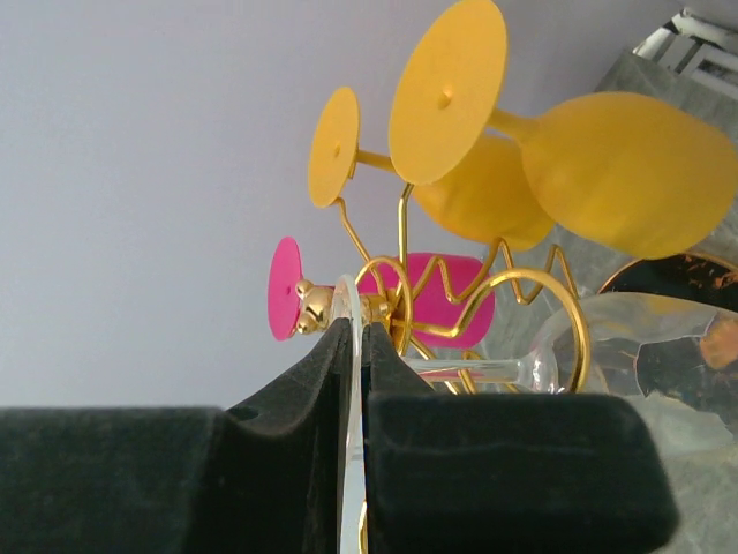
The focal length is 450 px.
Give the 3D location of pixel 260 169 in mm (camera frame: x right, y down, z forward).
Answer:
(-110, -98, 423)

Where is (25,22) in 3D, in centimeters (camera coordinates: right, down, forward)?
(-23.1, -16.5, 29.5)

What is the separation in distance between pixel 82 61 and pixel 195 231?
0.169 meters

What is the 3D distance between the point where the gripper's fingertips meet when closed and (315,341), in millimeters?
482

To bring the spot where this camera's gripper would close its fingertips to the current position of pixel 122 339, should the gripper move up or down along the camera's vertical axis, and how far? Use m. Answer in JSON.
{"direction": "down", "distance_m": 0.058}

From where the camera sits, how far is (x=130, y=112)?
1.150 feet

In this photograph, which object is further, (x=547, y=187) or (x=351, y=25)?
(x=351, y=25)

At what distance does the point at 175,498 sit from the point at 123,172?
16.44 inches

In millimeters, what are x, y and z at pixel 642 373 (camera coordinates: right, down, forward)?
(115, 43, 195)

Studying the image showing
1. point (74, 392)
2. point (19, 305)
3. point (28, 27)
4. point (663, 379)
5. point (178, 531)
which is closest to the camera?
point (178, 531)

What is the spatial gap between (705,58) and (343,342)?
46.9cm

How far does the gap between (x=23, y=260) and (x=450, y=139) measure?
420 mm

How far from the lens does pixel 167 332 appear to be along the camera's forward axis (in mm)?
523

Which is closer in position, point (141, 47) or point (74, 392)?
point (141, 47)

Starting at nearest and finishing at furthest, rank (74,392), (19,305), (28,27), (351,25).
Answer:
(28,27), (351,25), (19,305), (74,392)

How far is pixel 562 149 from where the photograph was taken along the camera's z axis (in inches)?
7.94

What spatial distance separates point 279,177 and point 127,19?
0.170 metres

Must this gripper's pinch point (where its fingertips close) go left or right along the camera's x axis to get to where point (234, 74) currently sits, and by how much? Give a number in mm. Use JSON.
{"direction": "left", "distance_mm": 110}

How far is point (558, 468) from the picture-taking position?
0.031 metres

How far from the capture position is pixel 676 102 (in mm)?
404

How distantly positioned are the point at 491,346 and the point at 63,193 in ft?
1.555

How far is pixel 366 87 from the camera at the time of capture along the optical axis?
1.314 ft

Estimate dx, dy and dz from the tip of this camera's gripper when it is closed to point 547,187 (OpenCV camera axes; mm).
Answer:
(83, -57, 63)

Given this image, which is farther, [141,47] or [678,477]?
[678,477]

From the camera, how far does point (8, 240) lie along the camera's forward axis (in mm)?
388

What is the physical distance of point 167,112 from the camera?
0.360m

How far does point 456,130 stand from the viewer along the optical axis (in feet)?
0.565
